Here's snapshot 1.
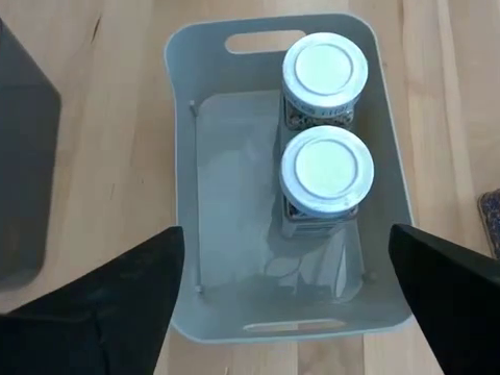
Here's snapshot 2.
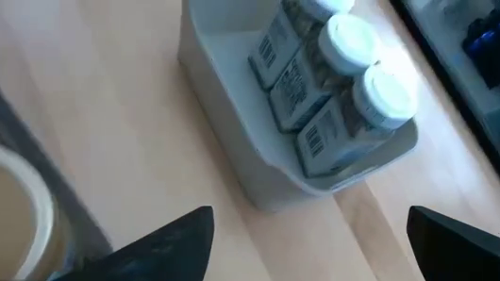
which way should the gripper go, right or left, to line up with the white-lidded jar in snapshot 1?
Right.
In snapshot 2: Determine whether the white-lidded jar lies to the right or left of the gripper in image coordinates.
Right.
